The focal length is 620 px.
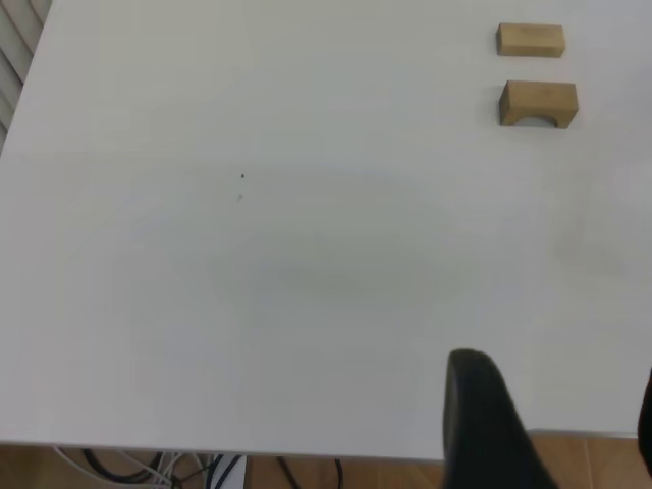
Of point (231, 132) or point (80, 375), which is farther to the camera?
point (231, 132)

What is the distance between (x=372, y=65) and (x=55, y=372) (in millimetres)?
390

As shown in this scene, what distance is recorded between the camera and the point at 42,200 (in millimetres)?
541

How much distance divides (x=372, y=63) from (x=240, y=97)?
13.1cm

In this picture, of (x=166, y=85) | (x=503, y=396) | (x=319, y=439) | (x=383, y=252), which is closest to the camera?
(x=503, y=396)

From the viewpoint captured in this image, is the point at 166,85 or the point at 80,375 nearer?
the point at 80,375

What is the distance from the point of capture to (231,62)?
0.61 meters

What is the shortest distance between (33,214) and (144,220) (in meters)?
0.09

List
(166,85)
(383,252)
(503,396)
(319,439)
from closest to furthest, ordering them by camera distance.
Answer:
(503,396)
(319,439)
(383,252)
(166,85)

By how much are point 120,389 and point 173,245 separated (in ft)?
0.41

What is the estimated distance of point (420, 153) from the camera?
562 mm

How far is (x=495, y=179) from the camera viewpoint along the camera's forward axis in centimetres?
55.0

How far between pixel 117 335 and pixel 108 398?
0.160 feet

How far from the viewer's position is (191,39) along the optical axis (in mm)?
621

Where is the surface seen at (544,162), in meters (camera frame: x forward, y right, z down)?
(0.557, 0.188, -0.079)

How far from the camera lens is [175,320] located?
494mm

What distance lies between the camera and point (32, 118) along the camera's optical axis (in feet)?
1.90

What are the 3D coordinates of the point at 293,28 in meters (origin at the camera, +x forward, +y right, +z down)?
(0.627, -0.039, -0.224)

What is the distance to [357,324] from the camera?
1.612 feet

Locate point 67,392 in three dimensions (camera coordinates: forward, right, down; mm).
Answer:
(469, -197, 105)

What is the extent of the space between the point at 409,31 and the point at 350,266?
0.27 metres

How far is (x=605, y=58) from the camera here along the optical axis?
609mm

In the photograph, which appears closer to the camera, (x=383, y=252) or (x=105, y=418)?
(x=105, y=418)
